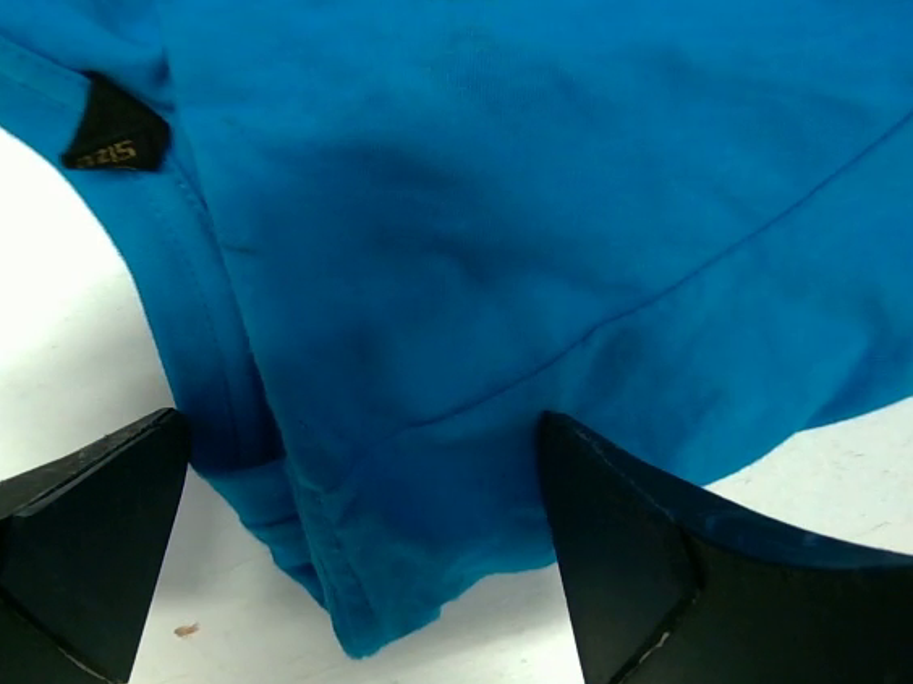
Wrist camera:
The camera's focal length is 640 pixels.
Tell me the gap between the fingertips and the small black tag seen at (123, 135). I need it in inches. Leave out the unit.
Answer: 3.1
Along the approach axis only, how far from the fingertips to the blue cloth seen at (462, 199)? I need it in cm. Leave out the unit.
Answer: 2.4
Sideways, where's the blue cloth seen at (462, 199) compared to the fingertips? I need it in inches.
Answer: right by 0.8
